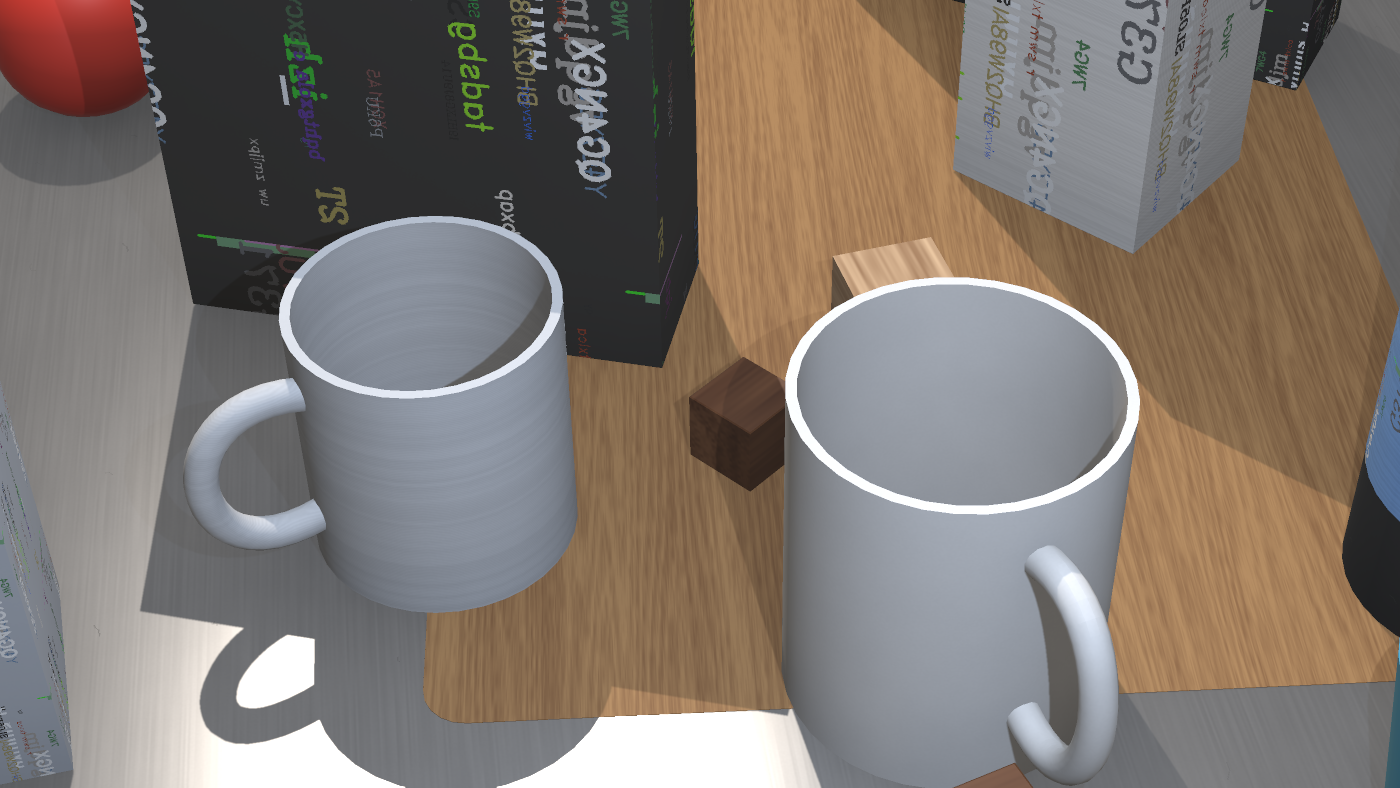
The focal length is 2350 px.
I need the actual distance from the mug at (947, 590) to the cube at (740, 423), not the on-screen one. Report lengths in centimetres. Number only. -> 14.0
I need the actual distance from the point at (477, 304) to the point at (769, 394), not the on-screen one. Report lengths in centimetres. Number only. -> 9.3
I need the actual distance from the point at (253, 477) to the point at (219, 501), not the on-screen one. Report lengths in centimetres. Number only. -> 7.1
I need the actual distance from the point at (410, 93) to the point at (1392, 5), not the on-screen one. Report lengths in centimetres. Number only. -> 41.9
How far does the cube at (740, 423) lie from the point of view of this shot? Report lengths in centimetres. Number only. -> 71.1
I'd like the distance from the camera to the point at (477, 304). Report lengths in centimetres. Number only. -> 70.8
What is the distance between the camera and the point at (769, 394)? Report lengths in centimetres. Number only. -> 72.1
Could you check which is nearer to the camera, the point at (1392, 5) or the mug at (947, 590)? -> mug at (947, 590)
